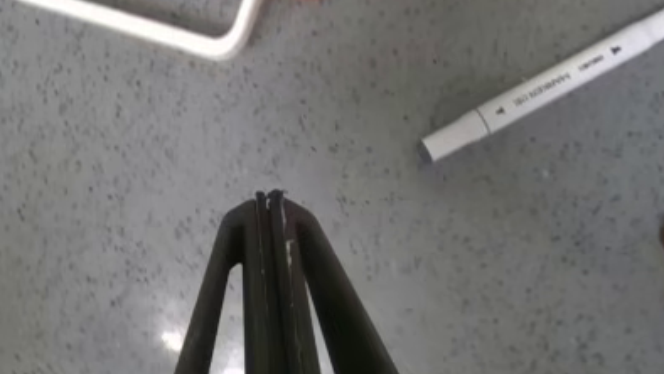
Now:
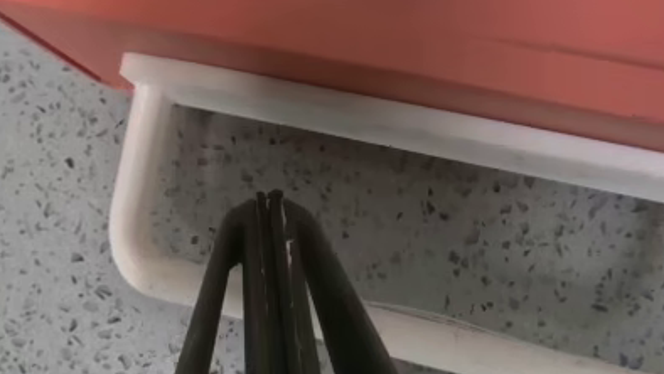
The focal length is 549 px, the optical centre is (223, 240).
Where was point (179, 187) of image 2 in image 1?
out of view
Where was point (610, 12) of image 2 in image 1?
out of view
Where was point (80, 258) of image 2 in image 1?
[0, 10]
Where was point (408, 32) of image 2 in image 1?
out of view
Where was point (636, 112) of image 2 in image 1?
out of view
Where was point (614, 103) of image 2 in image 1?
out of view
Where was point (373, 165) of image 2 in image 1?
out of view
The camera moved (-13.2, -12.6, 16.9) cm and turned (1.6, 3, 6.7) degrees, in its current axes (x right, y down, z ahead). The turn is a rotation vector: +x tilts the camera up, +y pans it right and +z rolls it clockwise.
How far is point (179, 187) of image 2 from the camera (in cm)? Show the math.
In image 1: out of view, so can't triangulate
Depth: about 17.4 cm
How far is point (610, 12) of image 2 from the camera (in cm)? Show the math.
In image 1: out of view, so can't triangulate
Depth: about 8.5 cm
